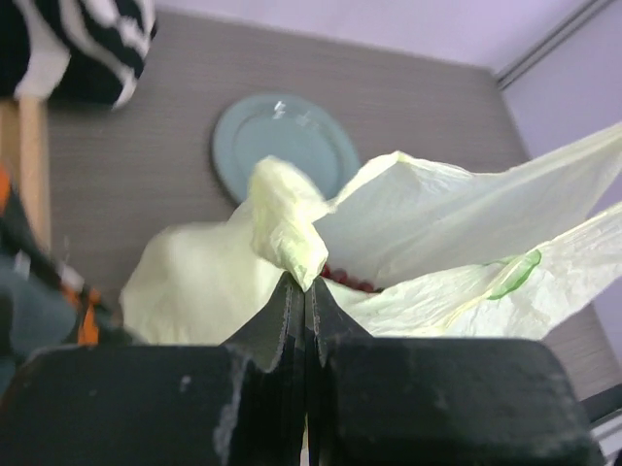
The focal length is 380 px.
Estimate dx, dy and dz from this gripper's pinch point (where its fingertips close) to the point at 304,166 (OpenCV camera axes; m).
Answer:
(-0.007, -0.118, 0.404)

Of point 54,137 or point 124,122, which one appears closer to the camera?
point 54,137

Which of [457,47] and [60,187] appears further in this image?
[457,47]

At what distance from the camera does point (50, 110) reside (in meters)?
0.44

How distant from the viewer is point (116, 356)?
0.109ft

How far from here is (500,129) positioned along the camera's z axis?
2.658ft

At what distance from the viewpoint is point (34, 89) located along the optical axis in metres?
0.39

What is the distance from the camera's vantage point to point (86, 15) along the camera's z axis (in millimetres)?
337

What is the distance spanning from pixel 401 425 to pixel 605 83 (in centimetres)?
95.2

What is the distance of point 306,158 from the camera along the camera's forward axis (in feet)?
1.84

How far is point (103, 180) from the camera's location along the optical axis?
0.44 meters

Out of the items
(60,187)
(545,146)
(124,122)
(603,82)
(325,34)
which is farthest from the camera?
(545,146)

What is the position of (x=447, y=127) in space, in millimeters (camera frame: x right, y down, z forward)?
(262, -208, 735)

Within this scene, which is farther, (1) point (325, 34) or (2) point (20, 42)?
(1) point (325, 34)

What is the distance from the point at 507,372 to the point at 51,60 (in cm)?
49.0

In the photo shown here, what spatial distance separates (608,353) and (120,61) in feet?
2.96

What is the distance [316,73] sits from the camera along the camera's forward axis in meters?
0.64

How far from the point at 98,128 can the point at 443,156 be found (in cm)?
55.6

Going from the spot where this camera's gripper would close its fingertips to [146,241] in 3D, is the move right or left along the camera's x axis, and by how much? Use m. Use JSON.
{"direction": "left", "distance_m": 0.186}

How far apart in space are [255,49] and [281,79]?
0.208 ft

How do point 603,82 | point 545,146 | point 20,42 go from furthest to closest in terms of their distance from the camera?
point 545,146 → point 603,82 → point 20,42

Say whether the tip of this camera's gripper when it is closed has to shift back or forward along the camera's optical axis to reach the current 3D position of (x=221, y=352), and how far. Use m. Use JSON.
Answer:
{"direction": "back", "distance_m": 0.116}

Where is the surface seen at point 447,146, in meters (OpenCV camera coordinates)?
(0.255, -0.167, 0.715)

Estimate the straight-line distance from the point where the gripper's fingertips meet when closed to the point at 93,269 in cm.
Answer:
34.2

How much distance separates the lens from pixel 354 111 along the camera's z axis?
25.47 inches

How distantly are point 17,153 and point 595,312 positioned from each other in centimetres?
94.4

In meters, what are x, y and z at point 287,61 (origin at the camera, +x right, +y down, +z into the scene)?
(-0.041, -0.285, 0.625)
